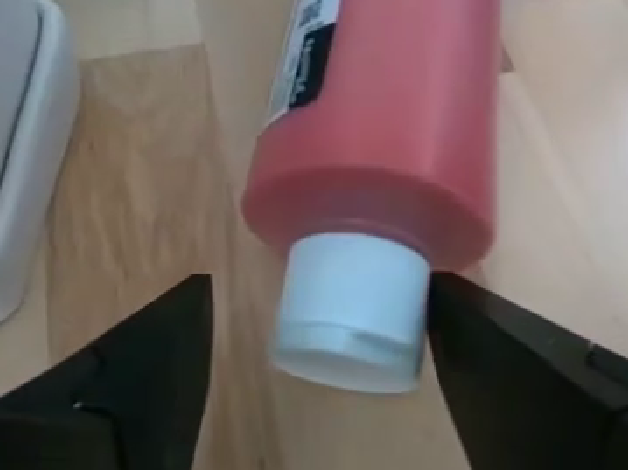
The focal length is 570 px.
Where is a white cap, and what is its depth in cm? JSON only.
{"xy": [348, 345], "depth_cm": 9.4}
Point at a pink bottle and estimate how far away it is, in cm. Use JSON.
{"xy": [368, 200], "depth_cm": 9.9}
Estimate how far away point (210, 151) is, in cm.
14.9
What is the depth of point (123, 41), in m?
0.166
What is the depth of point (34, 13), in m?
0.130
